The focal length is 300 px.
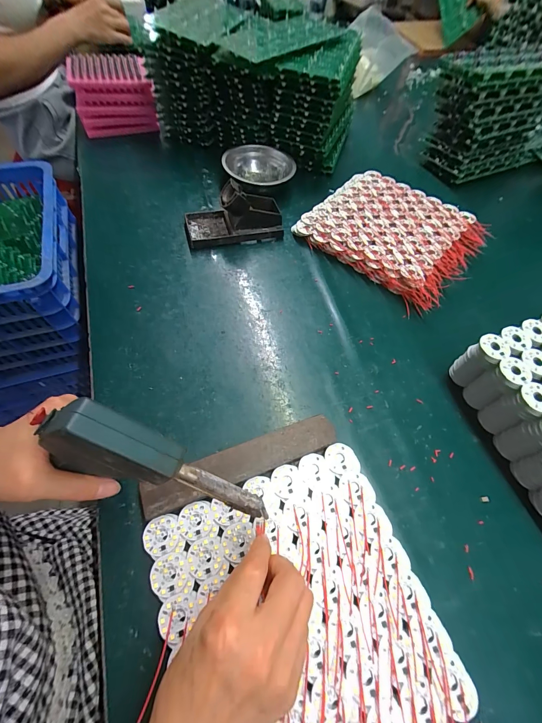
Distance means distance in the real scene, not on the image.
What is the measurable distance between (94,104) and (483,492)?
0.832m

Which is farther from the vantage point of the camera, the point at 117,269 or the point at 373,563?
the point at 117,269

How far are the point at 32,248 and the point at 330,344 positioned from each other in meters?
0.683

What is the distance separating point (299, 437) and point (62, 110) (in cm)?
98.9

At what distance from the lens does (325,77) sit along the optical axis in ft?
1.588

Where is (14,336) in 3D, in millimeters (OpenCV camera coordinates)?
(-535, -52, 628)

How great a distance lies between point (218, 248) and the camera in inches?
18.40

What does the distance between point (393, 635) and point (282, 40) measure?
81.2cm

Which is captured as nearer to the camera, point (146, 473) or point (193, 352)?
point (146, 473)

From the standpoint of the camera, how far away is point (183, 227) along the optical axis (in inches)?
19.03

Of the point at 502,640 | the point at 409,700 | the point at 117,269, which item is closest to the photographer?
the point at 409,700

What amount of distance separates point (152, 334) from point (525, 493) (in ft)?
1.521

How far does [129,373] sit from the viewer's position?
0.356m

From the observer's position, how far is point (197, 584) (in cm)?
25.8

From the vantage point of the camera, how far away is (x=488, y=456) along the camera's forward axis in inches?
13.61

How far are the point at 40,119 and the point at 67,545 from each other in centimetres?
95.7

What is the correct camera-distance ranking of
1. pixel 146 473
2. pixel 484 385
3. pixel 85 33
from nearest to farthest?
pixel 146 473, pixel 484 385, pixel 85 33

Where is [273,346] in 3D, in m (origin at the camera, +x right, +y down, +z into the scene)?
(0.003, -0.020, 0.393)

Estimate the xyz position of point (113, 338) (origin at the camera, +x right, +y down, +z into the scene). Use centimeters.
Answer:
(-19.4, -2.8, 37.3)

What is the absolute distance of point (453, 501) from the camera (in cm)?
31.8

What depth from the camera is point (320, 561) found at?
0.272 m

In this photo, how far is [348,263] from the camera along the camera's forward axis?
1.549 feet

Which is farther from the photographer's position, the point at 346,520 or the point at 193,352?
the point at 193,352
